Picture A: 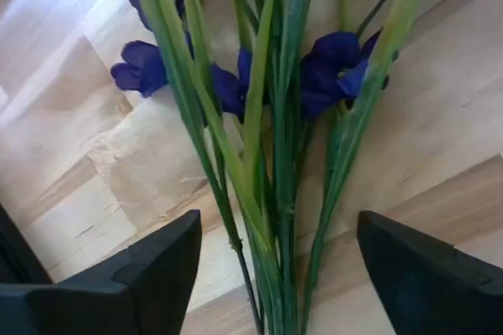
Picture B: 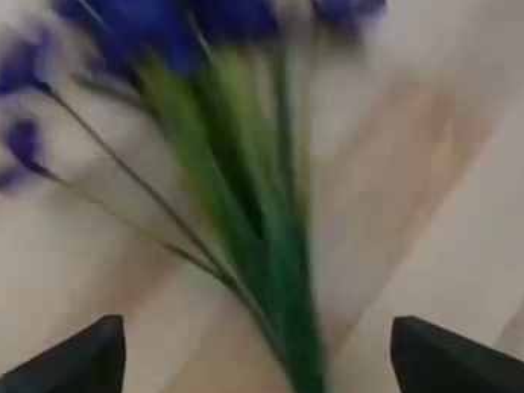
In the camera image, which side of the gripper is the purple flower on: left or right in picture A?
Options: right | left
right
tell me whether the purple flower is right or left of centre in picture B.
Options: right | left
right
